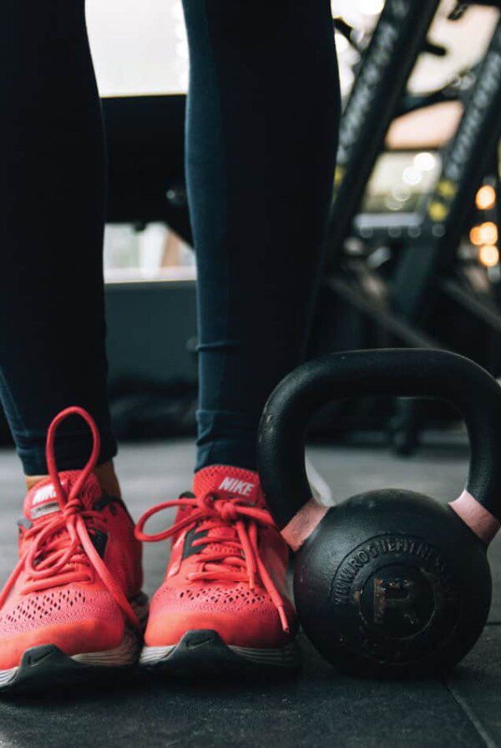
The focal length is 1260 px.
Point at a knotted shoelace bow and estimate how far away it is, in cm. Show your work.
Location: (224, 542)
Endpoints: (164, 502), (287, 622)
Size in the image = sqrt((287 - 164)^2 + (622 - 502)^2) = 172 px
Physical size: about 11.6 cm
Distance = focal length * physical size / size in the image = 1260 * 11.6 / 172 = 85.0 cm
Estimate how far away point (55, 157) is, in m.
0.844
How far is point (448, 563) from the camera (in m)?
0.759
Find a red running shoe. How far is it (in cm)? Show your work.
Location: (221, 581)
Endpoints: (216, 671), (221, 466)
Size in the image = sqrt((221 - 216)^2 + (671 - 466)^2) = 205 px
Physical size: about 13.3 cm
Distance = focal length * physical size / size in the image = 1260 * 13.3 / 205 = 81.7 cm
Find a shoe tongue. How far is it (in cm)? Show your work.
Location: (49, 497)
Endpoints: (24, 505), (98, 483)
Size in the image = sqrt((98 - 24)^2 + (505 - 483)^2) = 77 px
Physical size: about 5.3 cm
Distance = focal length * physical size / size in the image = 1260 * 5.3 / 77 = 86.7 cm
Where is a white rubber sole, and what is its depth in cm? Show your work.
Location: (218, 653)
Endpoints: (141, 653), (300, 656)
Size in the image = sqrt((300 - 141)^2 + (656 - 653)^2) = 159 px
Physical size: about 9.6 cm
Distance = focal length * physical size / size in the image = 1260 * 9.6 / 159 = 76.1 cm
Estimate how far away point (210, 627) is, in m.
0.775
